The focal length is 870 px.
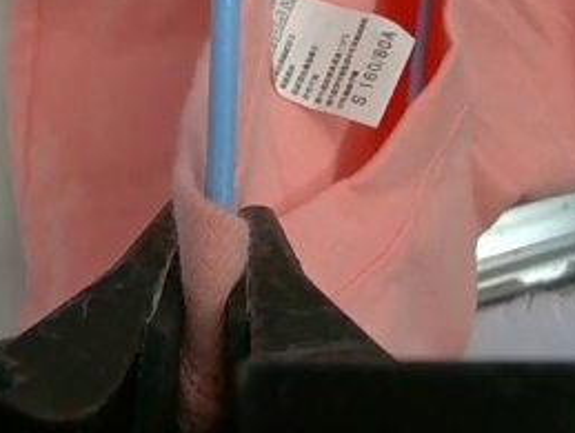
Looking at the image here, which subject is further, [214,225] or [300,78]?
[300,78]

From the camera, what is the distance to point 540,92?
359 mm

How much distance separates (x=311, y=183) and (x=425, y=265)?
45 mm

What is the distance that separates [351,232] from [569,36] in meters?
0.215

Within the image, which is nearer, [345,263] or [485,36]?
[345,263]

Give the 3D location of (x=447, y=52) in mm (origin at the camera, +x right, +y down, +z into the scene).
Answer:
(37, -38, 201)

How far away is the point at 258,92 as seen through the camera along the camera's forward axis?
157 millimetres

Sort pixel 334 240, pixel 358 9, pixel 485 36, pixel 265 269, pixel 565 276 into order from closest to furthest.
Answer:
pixel 265 269, pixel 334 240, pixel 358 9, pixel 485 36, pixel 565 276

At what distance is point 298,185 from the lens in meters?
0.177

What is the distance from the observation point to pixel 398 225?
193 mm

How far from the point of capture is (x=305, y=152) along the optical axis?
18.0 cm

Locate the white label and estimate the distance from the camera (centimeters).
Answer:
(340, 47), 18.3 centimeters

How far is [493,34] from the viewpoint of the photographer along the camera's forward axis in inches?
13.61

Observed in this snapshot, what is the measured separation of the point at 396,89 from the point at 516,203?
0.219 m

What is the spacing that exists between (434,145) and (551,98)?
18.0 centimetres

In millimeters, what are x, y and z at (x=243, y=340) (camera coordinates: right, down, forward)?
(-4, 12, 89)

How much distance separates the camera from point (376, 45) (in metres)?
0.183

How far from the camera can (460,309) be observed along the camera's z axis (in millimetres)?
244
